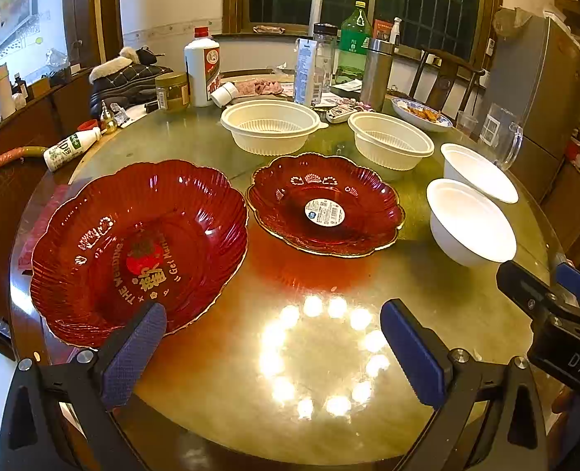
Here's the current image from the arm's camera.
1. Which has the lower depth value, the big red dish at (137, 246) or the round table at (368, 287)? Tell me briefly.
The big red dish, it seems.
2. From where this photo was taken, how far away is the point at (271, 400)? Tell me briefly.
17.4 centimeters from the camera.
3. Quick one: depth of the point at (427, 154)? Tell me briefly.
32.0 centimeters.
